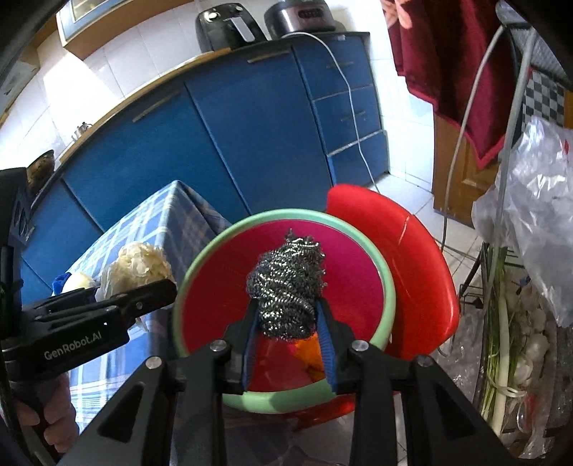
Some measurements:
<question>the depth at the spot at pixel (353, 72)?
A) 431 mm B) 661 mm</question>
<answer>B) 661 mm</answer>
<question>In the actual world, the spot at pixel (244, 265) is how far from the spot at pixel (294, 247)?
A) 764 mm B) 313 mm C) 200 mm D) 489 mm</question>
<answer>C) 200 mm</answer>
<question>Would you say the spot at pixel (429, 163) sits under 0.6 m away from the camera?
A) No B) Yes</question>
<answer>A) No</answer>
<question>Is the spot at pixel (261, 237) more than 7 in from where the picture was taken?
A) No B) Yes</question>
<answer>B) Yes</answer>
